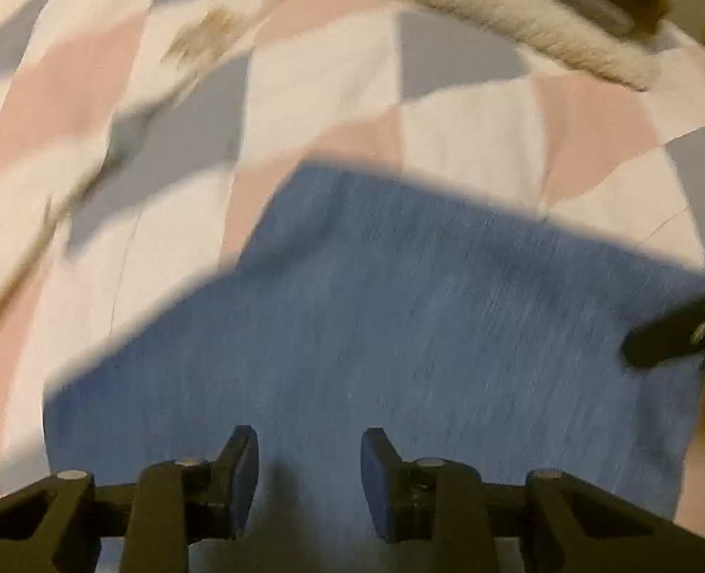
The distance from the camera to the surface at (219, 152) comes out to 361 millimetres.
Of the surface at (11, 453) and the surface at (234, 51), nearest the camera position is the surface at (11, 453).
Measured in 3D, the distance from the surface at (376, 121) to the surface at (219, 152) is 115 millimetres.
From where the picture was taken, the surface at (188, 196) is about 335 millimetres away.
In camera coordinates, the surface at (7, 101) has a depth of 377 millimetres.
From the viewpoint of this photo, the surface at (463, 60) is 428 millimetres away.
